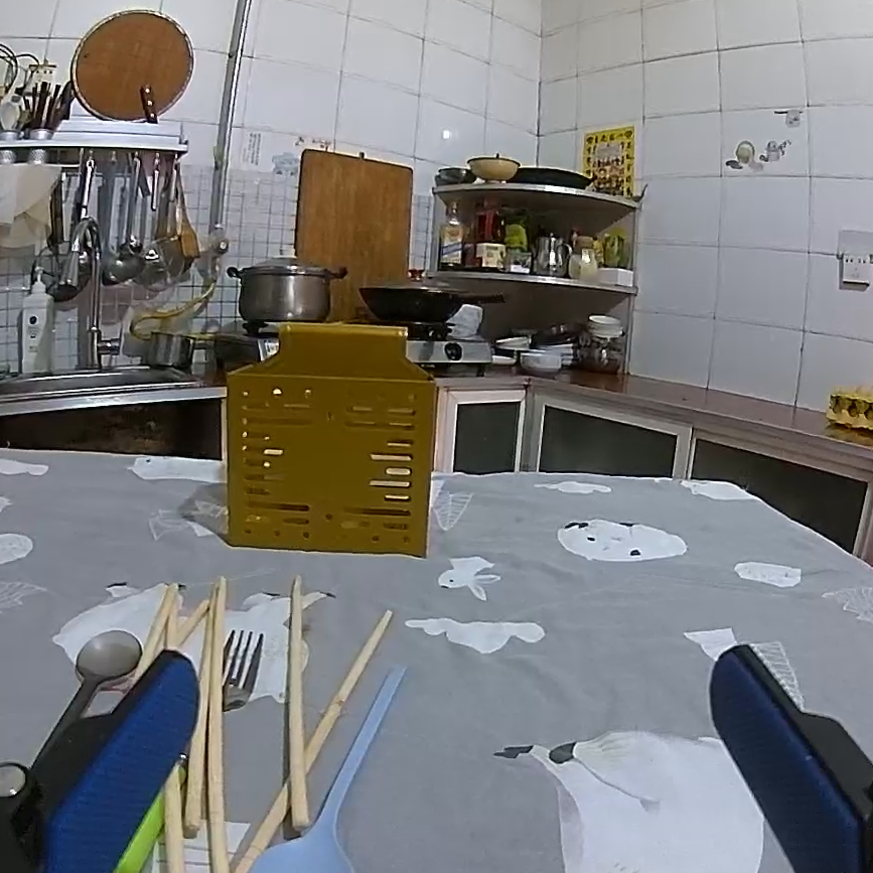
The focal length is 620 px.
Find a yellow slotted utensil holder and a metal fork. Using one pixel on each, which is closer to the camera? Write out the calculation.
Yellow slotted utensil holder: at (328, 456), depth ≈ 44.3 cm
Metal fork: at (241, 671), depth ≈ 28.8 cm
Comparison: 28.8 < 44.3
Answer: metal fork
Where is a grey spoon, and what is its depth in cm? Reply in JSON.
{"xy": [103, 664], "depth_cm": 26.5}
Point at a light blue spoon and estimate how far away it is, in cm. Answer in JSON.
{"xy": [307, 854], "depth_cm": 18.1}
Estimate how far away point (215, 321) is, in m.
1.74
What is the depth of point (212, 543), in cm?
44.5
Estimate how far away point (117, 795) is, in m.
0.07
